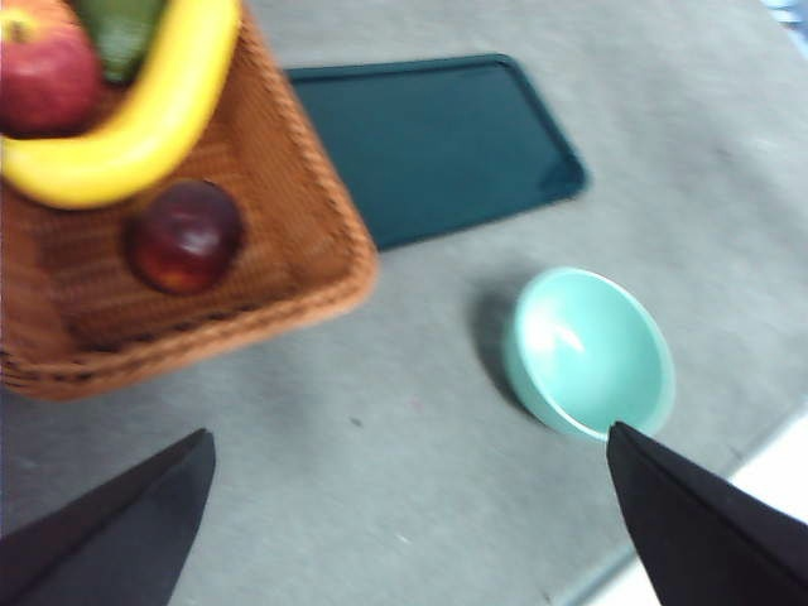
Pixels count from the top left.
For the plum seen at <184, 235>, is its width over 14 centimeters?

no

